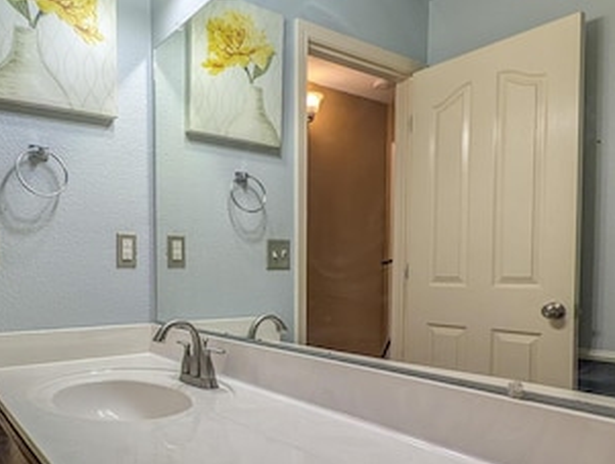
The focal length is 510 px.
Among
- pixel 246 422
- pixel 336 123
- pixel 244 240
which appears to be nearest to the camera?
pixel 246 422

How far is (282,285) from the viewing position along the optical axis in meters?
1.26

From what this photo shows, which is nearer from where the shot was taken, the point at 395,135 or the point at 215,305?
the point at 395,135

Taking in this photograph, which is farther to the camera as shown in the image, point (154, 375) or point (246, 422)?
point (154, 375)

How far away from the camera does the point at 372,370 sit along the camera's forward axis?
36.9 inches

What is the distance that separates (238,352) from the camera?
4.08 ft

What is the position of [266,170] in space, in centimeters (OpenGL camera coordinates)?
(-12, 15, -135)

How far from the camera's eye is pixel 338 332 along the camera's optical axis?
108 centimetres

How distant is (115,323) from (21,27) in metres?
0.87

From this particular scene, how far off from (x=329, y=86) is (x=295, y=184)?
0.76ft

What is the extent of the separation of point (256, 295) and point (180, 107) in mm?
645

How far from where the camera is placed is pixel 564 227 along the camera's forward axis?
2.61ft

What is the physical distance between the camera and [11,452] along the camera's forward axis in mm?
874

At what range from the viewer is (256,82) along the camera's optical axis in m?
1.38

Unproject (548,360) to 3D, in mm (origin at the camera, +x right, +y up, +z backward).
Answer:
(329, -190, -782)

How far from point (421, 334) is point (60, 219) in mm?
1048

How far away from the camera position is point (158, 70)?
1630 mm

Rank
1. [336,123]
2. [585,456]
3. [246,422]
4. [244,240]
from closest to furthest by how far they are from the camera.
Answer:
[585,456] < [246,422] < [336,123] < [244,240]

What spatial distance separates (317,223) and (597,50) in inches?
23.5

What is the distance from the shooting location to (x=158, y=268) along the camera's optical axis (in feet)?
5.18

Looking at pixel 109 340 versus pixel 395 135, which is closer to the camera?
pixel 395 135

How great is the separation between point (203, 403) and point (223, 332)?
33 cm

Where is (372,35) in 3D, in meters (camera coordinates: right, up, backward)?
(0.11, 0.37, -1.09)
